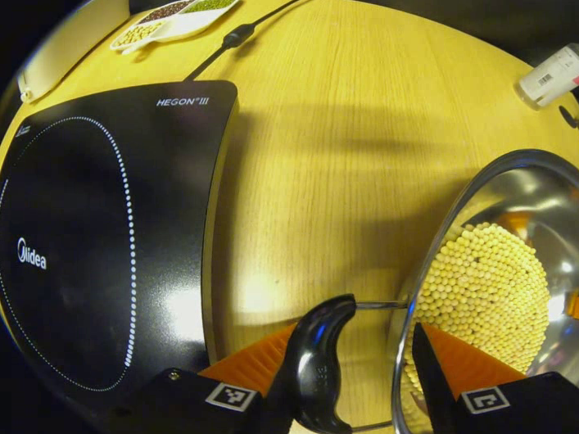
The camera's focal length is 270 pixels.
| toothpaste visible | No. |
| Euclidean distance the spot at <282, 384> to the spot at <376, 404> | 0.112 meters. |
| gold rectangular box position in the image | Gold rectangular box not visible. |
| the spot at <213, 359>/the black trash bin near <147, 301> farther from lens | No black trash bin in this image. |
| the spot at <391, 203> observed depth | 0.173 meters. |
